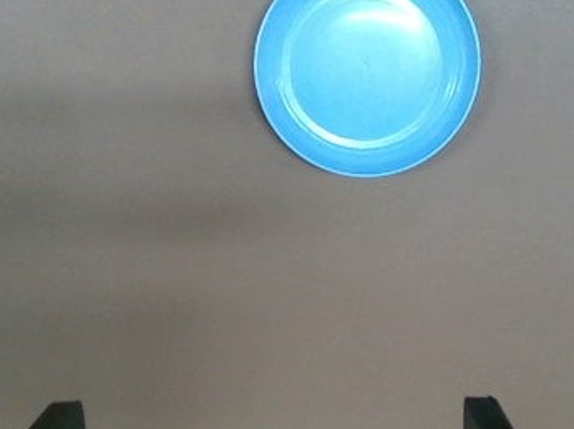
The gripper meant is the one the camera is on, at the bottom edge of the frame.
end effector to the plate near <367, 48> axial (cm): 42
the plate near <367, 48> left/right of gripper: right
